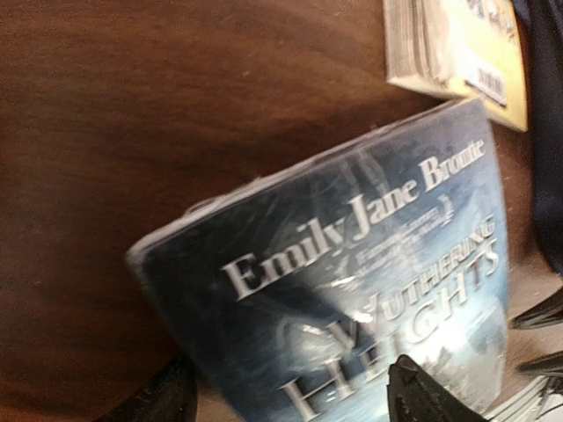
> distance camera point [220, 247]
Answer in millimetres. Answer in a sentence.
That's 74 mm.
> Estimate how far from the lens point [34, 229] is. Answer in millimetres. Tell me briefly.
69 mm from the camera.
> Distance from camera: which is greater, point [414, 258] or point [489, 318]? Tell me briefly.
Looks like point [489, 318].
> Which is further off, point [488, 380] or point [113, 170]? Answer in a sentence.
Point [488, 380] is the more distant one.
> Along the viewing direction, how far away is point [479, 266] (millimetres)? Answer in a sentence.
It's roughly 115 mm from the lens.
